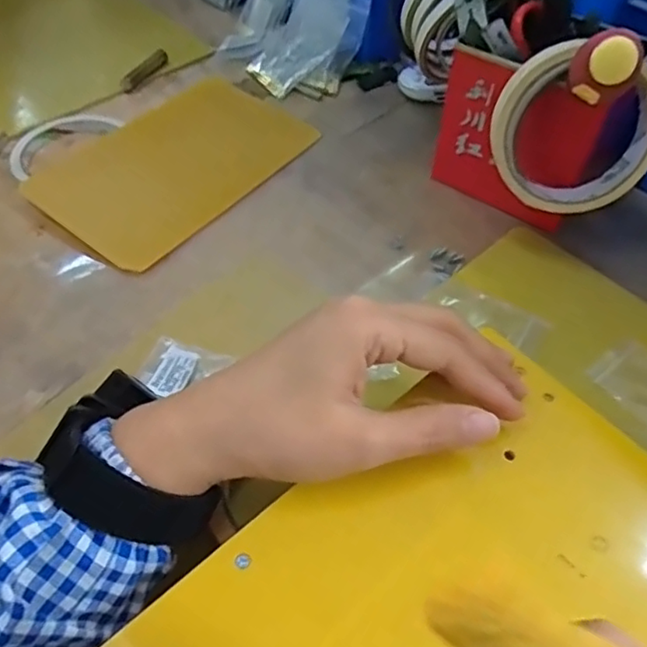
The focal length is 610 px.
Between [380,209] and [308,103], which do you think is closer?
[380,209]

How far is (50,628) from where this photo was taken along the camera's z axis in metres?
0.20

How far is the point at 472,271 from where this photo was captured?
40.1cm

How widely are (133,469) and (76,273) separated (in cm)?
21.6

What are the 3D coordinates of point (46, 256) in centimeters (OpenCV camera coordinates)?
(-18.5, -4.4, 41.1)

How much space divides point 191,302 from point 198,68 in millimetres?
280

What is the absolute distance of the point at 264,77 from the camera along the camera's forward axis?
0.54 m

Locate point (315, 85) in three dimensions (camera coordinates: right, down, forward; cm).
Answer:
(-0.7, -20.2, 53.6)

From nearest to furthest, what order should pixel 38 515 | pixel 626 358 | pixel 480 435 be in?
pixel 38 515 < pixel 480 435 < pixel 626 358

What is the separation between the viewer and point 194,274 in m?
0.40

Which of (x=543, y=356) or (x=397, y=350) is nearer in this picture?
(x=397, y=350)

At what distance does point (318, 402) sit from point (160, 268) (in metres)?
0.22

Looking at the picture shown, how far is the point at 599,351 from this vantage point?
357 mm

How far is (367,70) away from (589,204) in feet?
0.89

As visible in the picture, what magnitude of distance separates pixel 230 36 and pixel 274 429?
48.1cm

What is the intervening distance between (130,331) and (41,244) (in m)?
0.10

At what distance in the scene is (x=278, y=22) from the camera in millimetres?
575

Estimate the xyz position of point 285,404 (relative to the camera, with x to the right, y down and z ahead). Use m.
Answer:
(-0.014, 0.030, 0.222)

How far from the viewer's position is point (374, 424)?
22.8 centimetres

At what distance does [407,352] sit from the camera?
0.781 ft

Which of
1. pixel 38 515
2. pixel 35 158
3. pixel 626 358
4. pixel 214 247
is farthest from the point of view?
pixel 35 158

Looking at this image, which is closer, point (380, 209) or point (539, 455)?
point (539, 455)

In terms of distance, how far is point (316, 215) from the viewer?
432 mm
